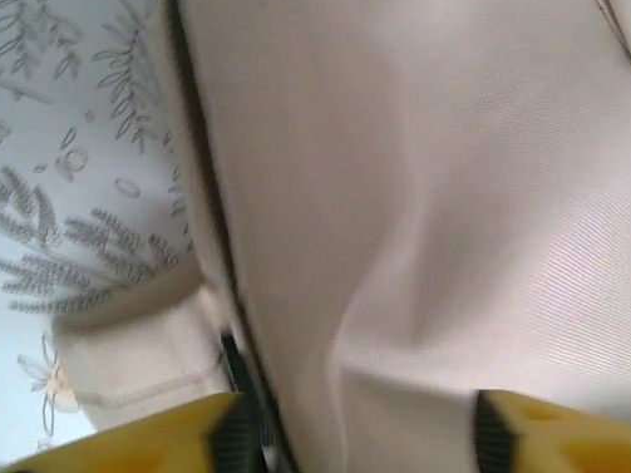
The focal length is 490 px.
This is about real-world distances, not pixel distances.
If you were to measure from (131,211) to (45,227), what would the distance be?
24 millimetres

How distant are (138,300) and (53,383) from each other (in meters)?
0.036

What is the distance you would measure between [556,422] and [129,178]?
0.140m

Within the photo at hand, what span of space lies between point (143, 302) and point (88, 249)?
0.95 inches

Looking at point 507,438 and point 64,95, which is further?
point 64,95

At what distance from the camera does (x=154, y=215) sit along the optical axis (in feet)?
0.544

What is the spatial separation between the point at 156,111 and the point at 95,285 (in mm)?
59

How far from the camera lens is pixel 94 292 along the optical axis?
0.161 m

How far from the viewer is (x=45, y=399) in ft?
0.522

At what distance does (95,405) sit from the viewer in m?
0.164

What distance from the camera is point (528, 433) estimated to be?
0.069m

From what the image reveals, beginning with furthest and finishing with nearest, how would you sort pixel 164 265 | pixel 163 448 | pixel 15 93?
pixel 164 265, pixel 15 93, pixel 163 448

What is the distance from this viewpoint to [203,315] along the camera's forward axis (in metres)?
0.162

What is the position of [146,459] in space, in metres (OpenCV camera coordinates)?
(-0.024, 0.032, 0.073)

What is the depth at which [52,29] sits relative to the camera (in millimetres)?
149

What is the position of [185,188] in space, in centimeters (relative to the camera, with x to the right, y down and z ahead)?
(-4.3, -1.6, 16.4)

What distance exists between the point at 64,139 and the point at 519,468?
0.491ft

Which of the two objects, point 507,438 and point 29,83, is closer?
point 507,438

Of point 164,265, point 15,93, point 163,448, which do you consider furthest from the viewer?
point 164,265

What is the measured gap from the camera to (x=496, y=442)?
0.079 m

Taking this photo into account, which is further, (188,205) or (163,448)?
(188,205)

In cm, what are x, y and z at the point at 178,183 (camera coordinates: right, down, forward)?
(-4.6, -1.8, 16.8)

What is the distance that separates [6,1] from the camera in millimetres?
144
